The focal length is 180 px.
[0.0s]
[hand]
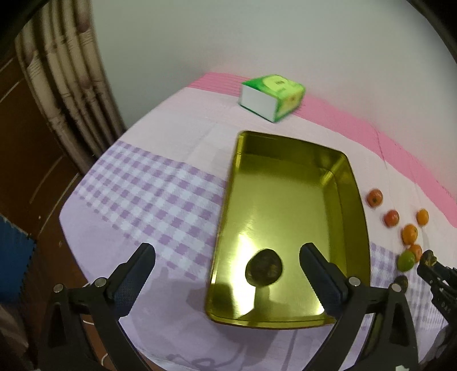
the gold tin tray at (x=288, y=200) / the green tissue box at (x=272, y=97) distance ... 20 cm
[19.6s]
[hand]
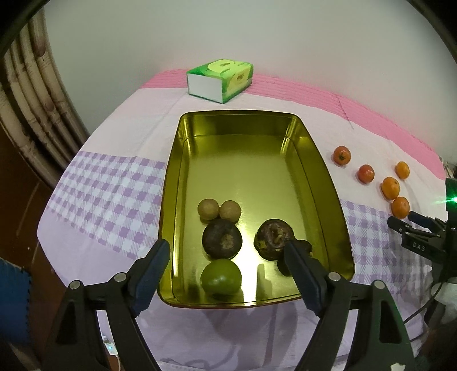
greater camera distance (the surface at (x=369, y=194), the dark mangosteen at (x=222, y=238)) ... The surface at (x=369, y=194)
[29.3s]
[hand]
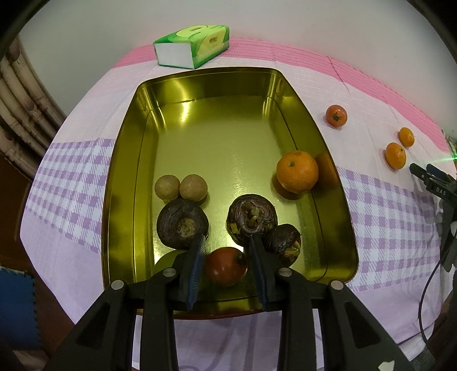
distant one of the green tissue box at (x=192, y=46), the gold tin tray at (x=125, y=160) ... The green tissue box
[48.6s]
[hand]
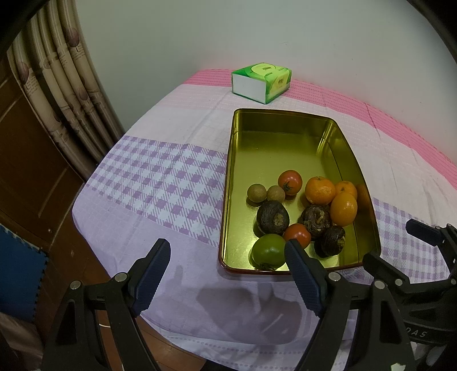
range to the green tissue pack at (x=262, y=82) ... 31 cm
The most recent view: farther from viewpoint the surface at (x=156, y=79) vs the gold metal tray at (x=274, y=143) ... The surface at (x=156, y=79)
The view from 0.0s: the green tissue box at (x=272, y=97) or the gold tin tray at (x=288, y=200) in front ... The gold tin tray
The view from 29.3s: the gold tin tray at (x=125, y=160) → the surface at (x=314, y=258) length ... 19 cm
